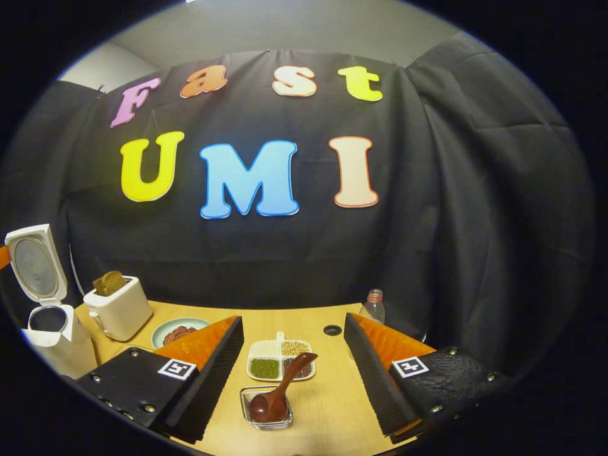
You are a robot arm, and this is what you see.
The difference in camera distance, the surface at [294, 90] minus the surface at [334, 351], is 0.267 meters.
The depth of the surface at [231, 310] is 0.623 meters.
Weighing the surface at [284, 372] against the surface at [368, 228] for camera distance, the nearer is the surface at [284, 372].
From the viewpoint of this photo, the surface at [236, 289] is 0.719 meters away.
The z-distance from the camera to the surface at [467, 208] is 0.609 meters.
